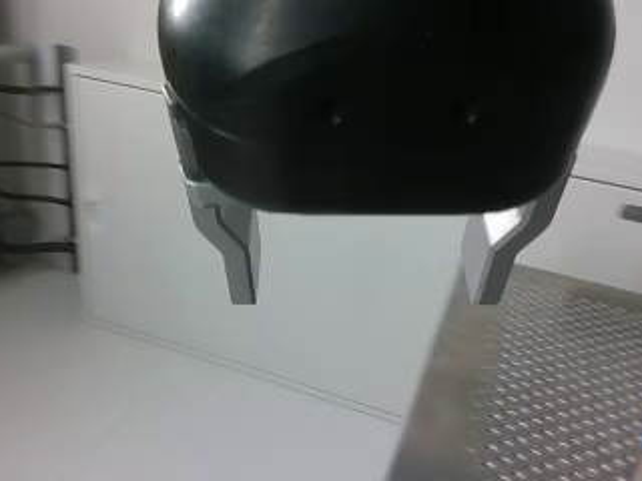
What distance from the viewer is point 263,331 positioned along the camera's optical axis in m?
1.517

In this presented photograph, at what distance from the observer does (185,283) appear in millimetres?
1550

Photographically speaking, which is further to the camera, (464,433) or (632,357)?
(632,357)

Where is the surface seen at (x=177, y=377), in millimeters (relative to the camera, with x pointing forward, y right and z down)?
(1536, -364, 349)

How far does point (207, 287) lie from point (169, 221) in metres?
0.189

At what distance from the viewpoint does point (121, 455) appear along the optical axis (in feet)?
4.158

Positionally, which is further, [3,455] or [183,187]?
[183,187]

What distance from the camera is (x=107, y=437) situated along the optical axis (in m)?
1.311

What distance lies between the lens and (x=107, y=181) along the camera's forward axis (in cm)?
152.6

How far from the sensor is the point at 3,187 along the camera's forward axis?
182.6cm

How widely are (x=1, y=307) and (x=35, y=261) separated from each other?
11.77 inches

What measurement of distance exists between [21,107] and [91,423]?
37.15 inches

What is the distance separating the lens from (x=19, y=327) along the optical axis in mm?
1639

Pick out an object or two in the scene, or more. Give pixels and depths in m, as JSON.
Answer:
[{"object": "perforated table", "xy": [570, 391], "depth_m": 0.530}]

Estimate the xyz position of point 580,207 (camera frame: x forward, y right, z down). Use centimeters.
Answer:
(116.9, 49.5, -6.3)

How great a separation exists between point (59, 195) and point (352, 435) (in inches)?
44.41

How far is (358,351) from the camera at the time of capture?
4.731 ft

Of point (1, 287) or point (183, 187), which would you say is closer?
point (183, 187)
